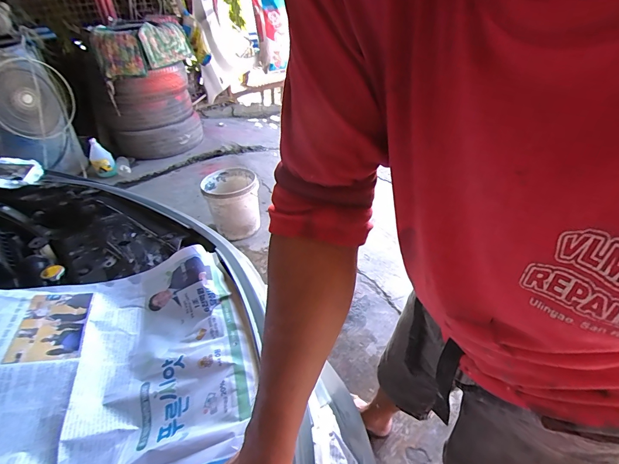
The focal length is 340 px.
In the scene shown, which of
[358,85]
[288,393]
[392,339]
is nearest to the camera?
[358,85]

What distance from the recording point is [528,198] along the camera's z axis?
18.5 cm

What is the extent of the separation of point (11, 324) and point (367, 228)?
22.88 inches

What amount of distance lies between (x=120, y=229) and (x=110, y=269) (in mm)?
114

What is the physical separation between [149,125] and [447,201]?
2715 mm

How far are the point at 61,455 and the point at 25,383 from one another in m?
0.118

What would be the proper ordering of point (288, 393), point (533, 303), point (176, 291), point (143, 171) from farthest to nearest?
point (143, 171), point (176, 291), point (288, 393), point (533, 303)

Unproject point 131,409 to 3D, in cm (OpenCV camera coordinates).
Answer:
(-25.7, 25.6, 49.0)

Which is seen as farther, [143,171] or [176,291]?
[143,171]

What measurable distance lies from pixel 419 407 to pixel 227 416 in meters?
0.486

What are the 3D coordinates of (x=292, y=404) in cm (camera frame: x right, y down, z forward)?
(-1.5, 15.4, 30.3)

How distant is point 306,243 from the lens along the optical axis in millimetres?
310

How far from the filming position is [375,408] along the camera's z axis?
0.979m

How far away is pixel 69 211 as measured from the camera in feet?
2.918

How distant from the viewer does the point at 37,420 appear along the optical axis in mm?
445

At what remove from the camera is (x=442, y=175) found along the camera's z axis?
0.243 meters

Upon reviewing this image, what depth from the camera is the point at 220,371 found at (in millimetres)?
505

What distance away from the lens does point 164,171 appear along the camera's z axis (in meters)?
2.679

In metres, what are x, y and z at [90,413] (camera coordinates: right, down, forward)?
(-0.304, 0.253, 0.474)

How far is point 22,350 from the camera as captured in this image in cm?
50.2

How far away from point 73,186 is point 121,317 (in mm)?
519

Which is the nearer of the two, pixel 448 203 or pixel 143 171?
pixel 448 203

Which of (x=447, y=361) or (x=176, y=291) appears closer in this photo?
(x=447, y=361)
